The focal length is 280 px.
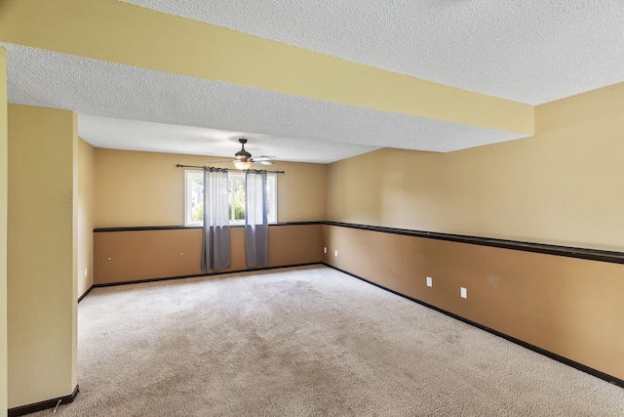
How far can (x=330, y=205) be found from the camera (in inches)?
258

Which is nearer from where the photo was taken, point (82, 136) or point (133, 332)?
point (133, 332)

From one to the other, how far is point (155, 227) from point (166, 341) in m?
2.80

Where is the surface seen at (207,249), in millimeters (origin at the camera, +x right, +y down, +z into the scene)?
(-2011, 786, 5371)

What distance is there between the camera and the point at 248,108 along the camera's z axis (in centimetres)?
197

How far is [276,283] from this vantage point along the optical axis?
16.1 feet

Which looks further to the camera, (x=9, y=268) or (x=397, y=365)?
(x=397, y=365)

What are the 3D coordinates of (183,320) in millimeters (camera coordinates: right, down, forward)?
(-1543, 1349, 3369)

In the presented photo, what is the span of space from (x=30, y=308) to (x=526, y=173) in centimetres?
432

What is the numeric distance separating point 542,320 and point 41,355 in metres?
4.07

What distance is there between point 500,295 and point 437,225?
118cm

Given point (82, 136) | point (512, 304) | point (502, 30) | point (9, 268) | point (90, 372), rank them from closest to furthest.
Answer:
1. point (502, 30)
2. point (9, 268)
3. point (90, 372)
4. point (512, 304)
5. point (82, 136)

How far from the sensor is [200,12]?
4.60ft

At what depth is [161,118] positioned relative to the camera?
2168mm

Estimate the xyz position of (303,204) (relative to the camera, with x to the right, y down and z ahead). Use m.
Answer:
(-0.19, -0.09, 6.41)

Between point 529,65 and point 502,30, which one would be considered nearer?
point 502,30

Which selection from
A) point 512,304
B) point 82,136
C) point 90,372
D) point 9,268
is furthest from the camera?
point 82,136

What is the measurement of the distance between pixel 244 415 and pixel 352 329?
1547mm

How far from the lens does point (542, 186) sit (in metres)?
2.72

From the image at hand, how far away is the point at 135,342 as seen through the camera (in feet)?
9.34

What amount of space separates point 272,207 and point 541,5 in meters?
5.29

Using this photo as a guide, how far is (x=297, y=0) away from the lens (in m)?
1.30

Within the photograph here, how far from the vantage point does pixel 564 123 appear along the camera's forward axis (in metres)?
2.57
